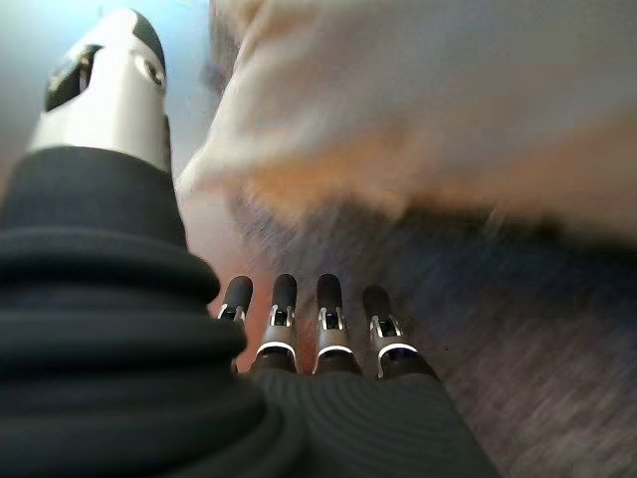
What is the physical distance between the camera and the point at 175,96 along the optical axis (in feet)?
1.56
